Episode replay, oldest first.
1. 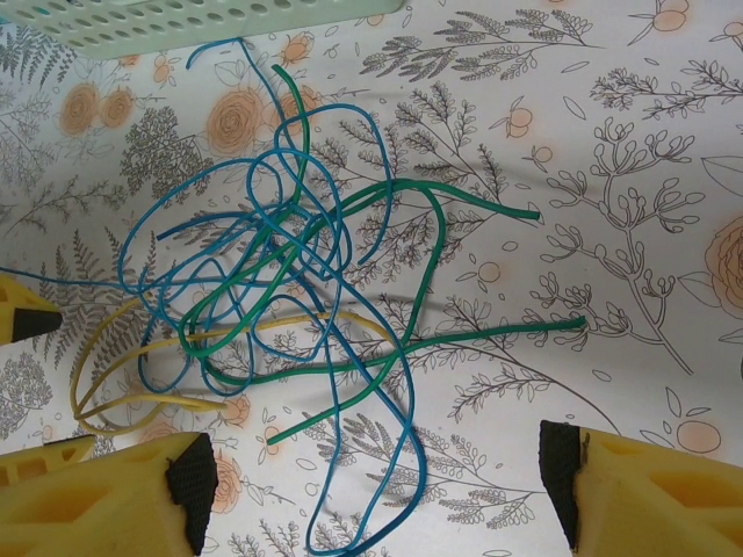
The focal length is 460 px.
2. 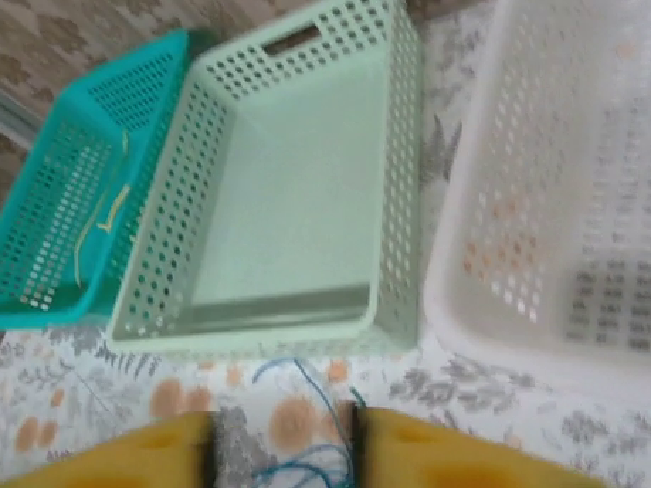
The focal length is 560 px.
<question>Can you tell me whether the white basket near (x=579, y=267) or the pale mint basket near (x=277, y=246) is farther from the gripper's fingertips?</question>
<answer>pale mint basket</answer>
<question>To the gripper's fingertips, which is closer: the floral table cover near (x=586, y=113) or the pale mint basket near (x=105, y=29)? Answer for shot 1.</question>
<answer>floral table cover</answer>
